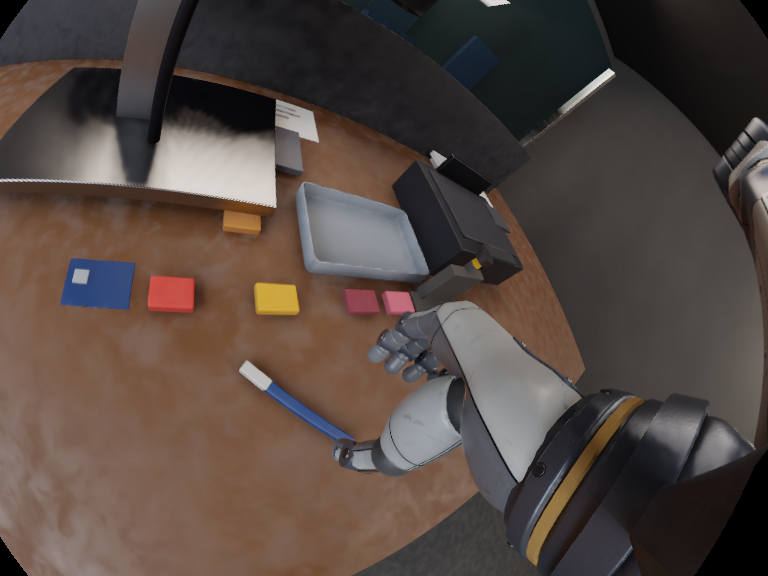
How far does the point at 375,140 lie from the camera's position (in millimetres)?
704

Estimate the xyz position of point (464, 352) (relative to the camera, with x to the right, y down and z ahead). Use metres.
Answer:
(0.031, 0.025, 0.100)

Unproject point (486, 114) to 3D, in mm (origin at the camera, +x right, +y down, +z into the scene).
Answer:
(345, -585, 758)

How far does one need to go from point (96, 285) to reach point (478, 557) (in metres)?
1.90

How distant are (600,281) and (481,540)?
208.2 centimetres

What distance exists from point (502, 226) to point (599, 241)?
1904 millimetres

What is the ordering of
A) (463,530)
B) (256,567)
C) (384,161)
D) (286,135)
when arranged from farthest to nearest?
(463,530) → (384,161) → (286,135) → (256,567)

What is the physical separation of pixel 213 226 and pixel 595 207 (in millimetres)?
2613

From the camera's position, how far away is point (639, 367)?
4.782ft

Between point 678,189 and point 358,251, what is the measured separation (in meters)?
2.62

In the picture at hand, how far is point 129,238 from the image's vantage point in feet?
0.69

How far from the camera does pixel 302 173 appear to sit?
442 mm

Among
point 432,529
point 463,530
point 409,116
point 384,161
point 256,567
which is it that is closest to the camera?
point 256,567

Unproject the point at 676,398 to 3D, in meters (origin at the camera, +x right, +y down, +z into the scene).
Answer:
(0.069, 0.026, 0.035)

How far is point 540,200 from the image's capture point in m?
2.23

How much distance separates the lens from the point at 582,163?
1872 mm

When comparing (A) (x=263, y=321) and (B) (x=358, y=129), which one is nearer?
(A) (x=263, y=321)

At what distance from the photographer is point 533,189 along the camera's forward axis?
7.475 feet

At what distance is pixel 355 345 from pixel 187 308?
204 mm

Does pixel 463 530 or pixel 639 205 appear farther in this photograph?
pixel 639 205

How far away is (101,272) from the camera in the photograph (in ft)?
0.57

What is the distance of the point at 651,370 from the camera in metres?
1.37

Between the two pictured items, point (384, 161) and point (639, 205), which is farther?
point (639, 205)
